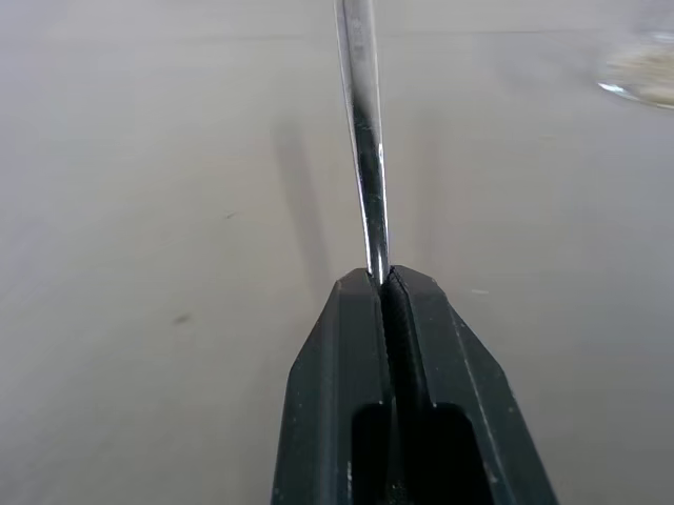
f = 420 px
How far from the camera would you say point (321,336) is? Round it. Say it as you would aloud.
=> seven centimetres
Point (296,218) vs point (220,305): is the first one nearer the camera?
=> no
Point (435,312) is it farther from camera than point (248,269)?
=> no
Point (405,311) — depth? Round it. Say it as you would aloud.
=> seven centimetres
How far from point (435,312) is point (220,305)? Round it. Say it as you would aloud.
=> seven centimetres
Distance of point (354,351) from the lens? Round it. Say it as you would aloud.
=> six centimetres
Can you estimate how far point (248,269) is from point (405,311)? Round it. Say it as you would aloud.
=> seven centimetres
